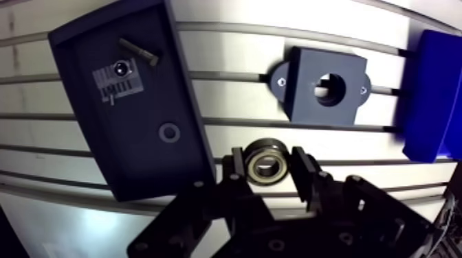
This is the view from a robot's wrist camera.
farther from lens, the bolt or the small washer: the small washer
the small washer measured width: 2.4 cm
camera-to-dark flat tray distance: 26.8 cm
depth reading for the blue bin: 22.9 cm
